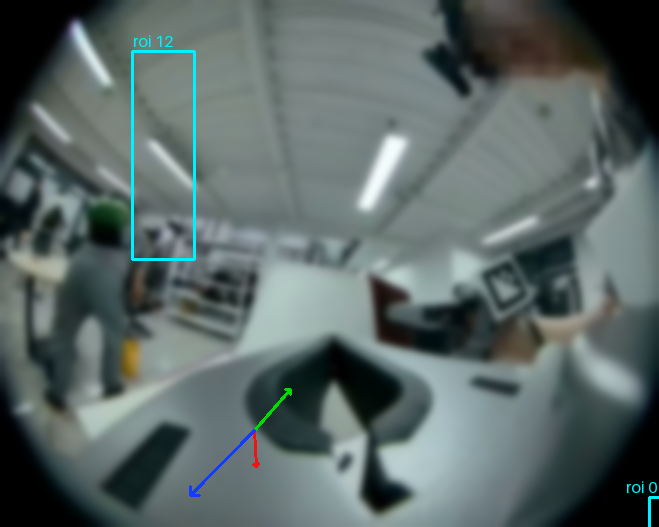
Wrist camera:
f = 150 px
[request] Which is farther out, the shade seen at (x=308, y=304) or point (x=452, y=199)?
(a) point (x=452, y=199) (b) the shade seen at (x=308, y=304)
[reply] a
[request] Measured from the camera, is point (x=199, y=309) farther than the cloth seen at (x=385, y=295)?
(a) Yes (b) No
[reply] a
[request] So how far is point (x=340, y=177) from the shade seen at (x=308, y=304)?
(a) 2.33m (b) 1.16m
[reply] a
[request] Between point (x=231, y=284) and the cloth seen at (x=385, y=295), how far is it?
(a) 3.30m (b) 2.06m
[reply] a
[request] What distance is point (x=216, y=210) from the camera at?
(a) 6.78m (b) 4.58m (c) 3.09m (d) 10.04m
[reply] c
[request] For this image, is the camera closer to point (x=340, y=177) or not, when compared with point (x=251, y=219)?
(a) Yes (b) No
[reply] a
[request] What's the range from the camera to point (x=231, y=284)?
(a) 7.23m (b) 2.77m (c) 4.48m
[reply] b
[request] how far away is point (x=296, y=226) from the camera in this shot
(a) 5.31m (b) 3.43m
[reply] b
